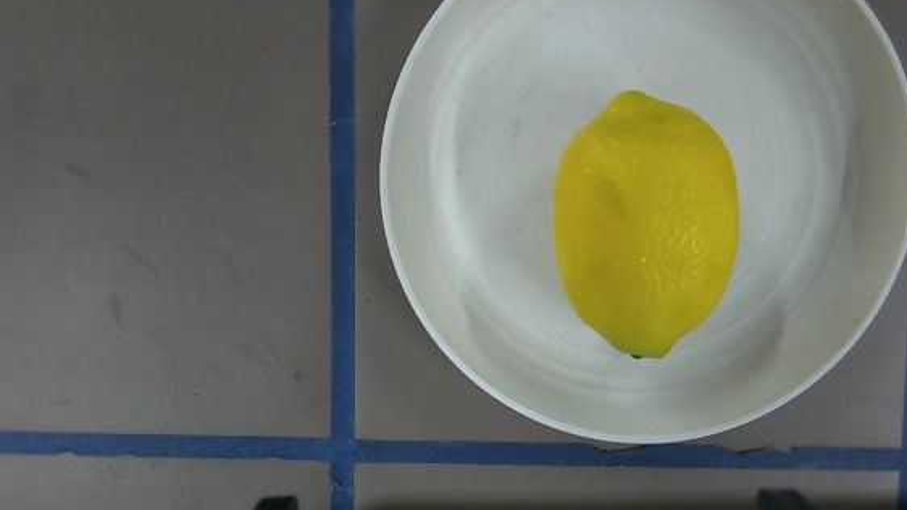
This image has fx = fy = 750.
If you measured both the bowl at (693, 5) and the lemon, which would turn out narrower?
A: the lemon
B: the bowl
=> A
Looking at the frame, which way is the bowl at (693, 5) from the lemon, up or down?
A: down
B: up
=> B
